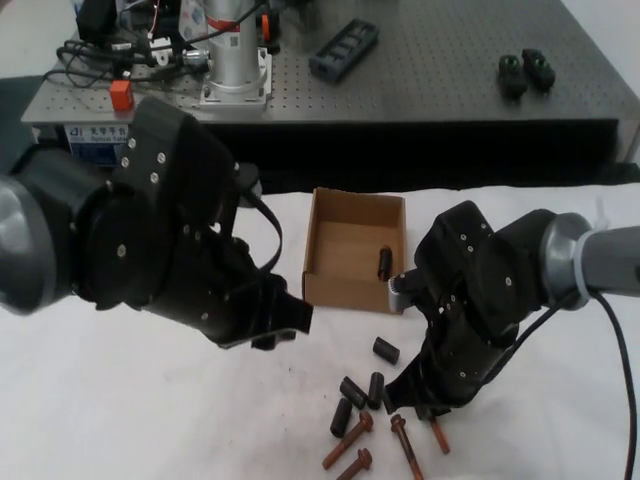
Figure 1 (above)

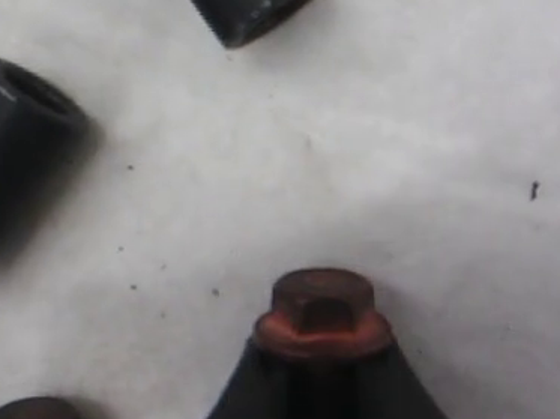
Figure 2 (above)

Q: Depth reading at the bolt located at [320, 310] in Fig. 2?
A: 4.0 in.
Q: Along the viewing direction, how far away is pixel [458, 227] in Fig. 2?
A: 4.3 in.
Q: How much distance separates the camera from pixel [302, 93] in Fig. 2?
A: 4.2 in.
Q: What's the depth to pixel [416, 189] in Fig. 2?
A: 4.2 in.
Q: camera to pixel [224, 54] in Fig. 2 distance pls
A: 4.2 in.
